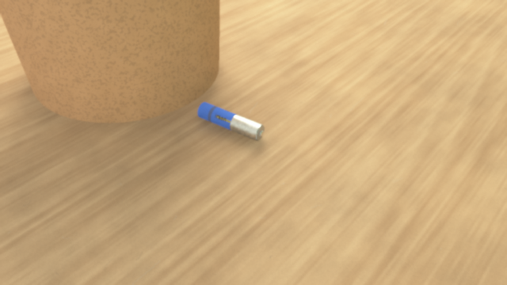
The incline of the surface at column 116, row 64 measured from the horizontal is 88 degrees.
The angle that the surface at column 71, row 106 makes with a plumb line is 3 degrees.
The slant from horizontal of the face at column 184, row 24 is 88 degrees.
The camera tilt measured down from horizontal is 40 degrees.
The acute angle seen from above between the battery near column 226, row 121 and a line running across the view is 32 degrees.
